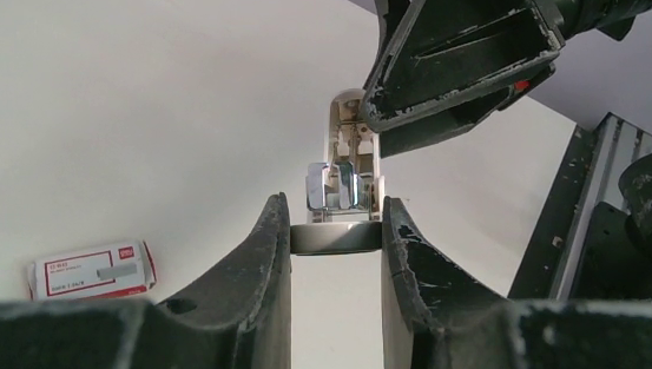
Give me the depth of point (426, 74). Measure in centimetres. It's about 19.9 centimetres away.
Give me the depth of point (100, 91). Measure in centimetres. It's about 51.3 centimetres away.
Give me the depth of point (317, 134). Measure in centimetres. It's about 54.2 centimetres away.
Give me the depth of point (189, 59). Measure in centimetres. It's about 57.9 centimetres away.
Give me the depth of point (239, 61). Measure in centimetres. It's about 59.8 centimetres away.
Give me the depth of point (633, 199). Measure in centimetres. It's about 41.9 centimetres away.
